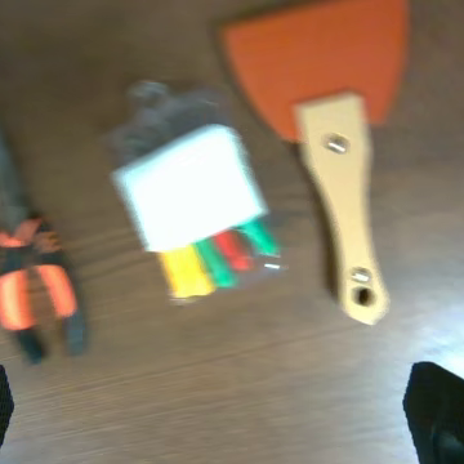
Input: What distance is the wooden-handled orange scraper at pixel <342, 168> from the robot's fingertips in inches? No need to be exact.
Output: 7 inches
